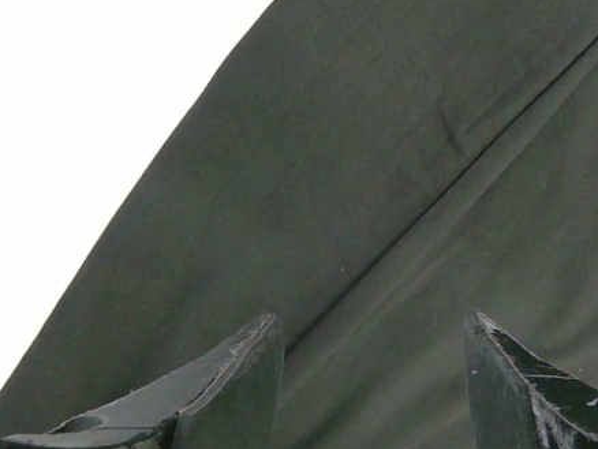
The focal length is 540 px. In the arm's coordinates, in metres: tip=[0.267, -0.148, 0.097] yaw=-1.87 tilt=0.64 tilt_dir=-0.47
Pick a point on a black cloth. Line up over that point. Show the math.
Black cloth: at (531, 127)
Where the gripper would land: (351, 260)
Offset right in the picture ~ 0.073 m
Offset up in the picture ~ 0.054 m
Picture right, in the arm's axes = (cos(yaw), sin(yaw)) = (cos(-1.87), sin(-1.87)) = (-0.295, -0.956)
Picture up, in the arm's axes = (-sin(yaw), cos(yaw)) = (0.956, -0.295)
Move = offset right * picture right + offset up * picture up = 0.073 * (-0.295, -0.956) + 0.054 * (0.956, -0.295) = (0.030, -0.086) m
New position = tip + move = (0.267, -0.148) + (0.030, -0.086) = (0.297, -0.234) m
Length of the move = sqrt(0.030**2 + (-0.086)**2) = 0.091 m
Lined up already (within 0.02 m)? 0.091 >= 0.02, so no
